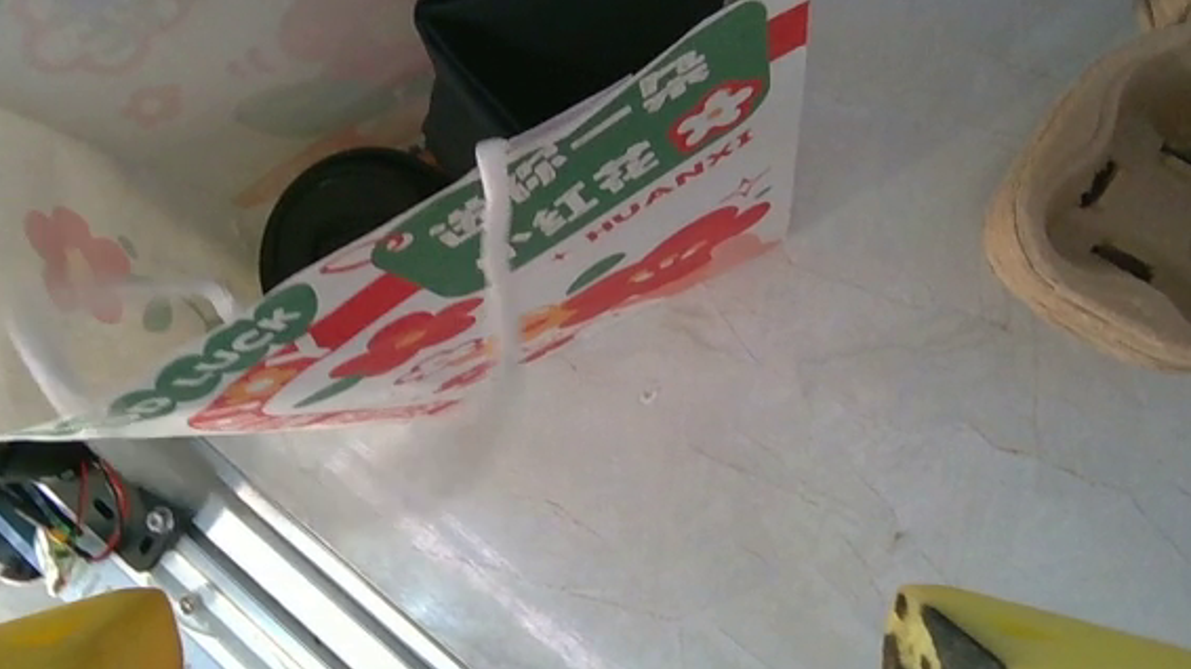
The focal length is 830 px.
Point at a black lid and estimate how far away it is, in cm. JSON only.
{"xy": [354, 190], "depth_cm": 32.4}
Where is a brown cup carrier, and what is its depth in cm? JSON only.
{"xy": [1095, 215], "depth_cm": 32.0}
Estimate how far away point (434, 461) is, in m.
0.429
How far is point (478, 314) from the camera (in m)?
0.234
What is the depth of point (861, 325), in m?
0.381
